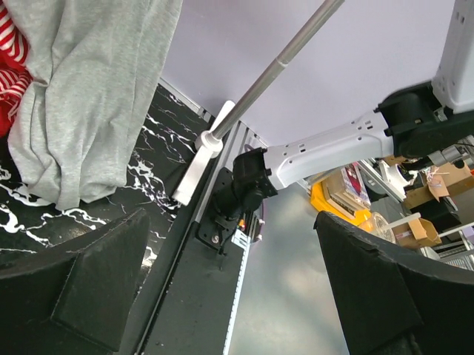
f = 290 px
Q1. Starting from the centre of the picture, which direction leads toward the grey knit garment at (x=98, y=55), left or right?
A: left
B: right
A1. A

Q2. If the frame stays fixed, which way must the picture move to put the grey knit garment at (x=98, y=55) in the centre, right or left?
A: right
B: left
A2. A

